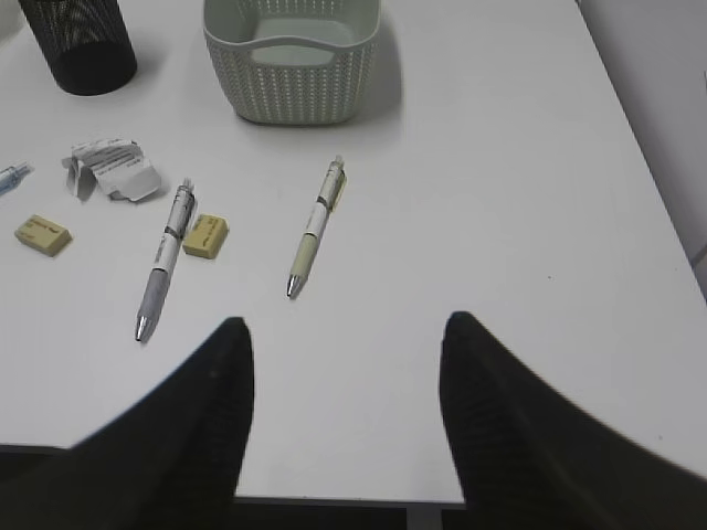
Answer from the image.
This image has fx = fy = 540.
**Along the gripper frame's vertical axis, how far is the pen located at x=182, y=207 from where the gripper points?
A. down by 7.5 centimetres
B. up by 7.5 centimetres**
A

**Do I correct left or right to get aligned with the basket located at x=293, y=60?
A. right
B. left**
B

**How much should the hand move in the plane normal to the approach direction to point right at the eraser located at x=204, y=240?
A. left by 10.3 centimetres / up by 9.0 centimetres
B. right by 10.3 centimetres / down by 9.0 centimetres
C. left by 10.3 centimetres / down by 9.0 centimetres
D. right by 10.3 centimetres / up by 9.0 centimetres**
C

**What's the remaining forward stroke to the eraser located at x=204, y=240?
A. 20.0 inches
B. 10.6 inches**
B

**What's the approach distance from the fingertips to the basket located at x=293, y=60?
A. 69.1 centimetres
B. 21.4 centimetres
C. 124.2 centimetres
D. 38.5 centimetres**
D

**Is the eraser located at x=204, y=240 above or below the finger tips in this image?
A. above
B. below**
A

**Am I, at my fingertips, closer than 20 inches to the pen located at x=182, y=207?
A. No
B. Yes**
B

